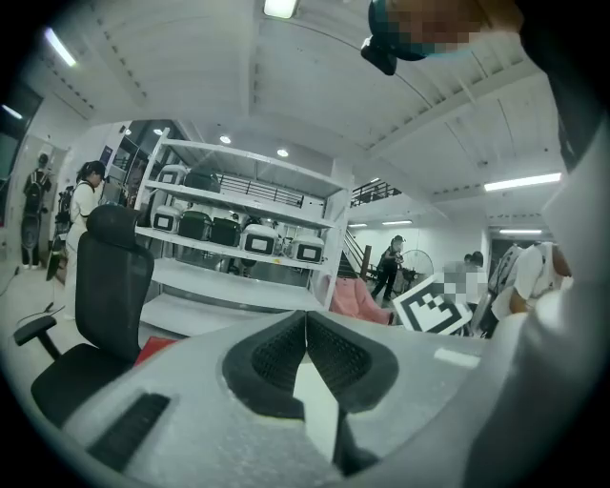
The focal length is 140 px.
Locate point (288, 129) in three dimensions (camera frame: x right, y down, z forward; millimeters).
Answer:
(-244, -1616, 1750)

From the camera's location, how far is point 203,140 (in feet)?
14.345

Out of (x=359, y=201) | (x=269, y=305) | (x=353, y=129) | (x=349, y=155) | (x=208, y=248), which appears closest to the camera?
(x=208, y=248)

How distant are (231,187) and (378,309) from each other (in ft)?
22.716

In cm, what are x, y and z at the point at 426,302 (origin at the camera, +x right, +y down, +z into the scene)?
(13.2, 6.7, 12.3)

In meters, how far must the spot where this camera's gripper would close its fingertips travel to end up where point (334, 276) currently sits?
1.338

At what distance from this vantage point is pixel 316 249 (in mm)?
1358

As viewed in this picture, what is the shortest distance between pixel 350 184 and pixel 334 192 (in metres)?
0.254

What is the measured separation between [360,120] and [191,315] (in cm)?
319.0

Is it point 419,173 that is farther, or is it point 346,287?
point 419,173

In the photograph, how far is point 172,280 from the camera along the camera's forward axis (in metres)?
1.001

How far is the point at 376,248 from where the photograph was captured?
18.713 feet

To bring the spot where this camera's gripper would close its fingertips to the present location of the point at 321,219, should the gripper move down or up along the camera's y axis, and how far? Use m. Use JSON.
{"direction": "up", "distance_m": 0.256}

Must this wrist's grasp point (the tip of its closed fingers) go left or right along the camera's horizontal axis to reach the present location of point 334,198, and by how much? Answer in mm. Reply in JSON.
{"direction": "right", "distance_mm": 365}

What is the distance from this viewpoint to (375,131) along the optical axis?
5.369 feet

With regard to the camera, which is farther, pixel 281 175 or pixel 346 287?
pixel 346 287

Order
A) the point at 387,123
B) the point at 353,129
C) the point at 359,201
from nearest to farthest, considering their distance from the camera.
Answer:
the point at 387,123, the point at 353,129, the point at 359,201

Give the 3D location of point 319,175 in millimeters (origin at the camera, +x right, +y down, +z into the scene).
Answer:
(137, -627, 1296)

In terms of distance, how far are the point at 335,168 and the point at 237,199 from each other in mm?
1603

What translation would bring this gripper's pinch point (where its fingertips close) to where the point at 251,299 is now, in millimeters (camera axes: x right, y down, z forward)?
(-494, 469, 1084)

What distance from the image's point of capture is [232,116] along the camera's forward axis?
148.2 centimetres

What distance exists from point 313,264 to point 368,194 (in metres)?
5.497

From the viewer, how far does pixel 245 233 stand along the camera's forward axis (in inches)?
45.07

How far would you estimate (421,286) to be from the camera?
0.133 metres

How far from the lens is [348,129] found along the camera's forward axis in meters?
1.746

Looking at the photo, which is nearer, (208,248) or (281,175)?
(208,248)

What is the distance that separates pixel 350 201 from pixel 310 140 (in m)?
1.231
